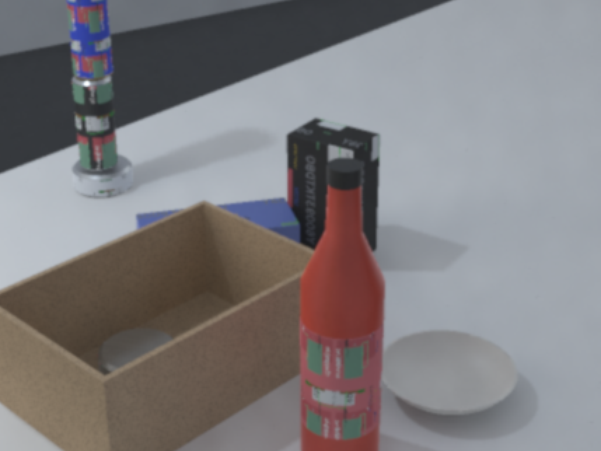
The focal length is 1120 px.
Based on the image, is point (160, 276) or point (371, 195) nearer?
point (160, 276)

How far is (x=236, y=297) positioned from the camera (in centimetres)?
130.0

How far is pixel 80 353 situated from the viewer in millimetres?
1214

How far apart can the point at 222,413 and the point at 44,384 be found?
0.18m

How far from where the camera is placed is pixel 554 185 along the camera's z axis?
62.89 inches

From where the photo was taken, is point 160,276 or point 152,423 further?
point 160,276

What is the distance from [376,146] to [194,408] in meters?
0.43

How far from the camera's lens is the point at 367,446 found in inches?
41.25

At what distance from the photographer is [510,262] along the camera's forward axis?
1403 millimetres

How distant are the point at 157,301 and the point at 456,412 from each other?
1.234ft

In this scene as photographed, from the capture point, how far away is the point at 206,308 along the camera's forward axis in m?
1.30

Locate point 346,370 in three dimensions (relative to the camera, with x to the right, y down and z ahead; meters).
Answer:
(0.041, 0.129, 0.997)

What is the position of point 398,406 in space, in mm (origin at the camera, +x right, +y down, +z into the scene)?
(100, 184, 1142)

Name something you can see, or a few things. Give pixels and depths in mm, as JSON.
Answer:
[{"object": "bottle", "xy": [341, 335], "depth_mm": 979}]

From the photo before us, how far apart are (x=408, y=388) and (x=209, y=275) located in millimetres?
293

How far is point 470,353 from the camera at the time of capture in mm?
1202

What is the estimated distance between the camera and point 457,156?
168.8cm
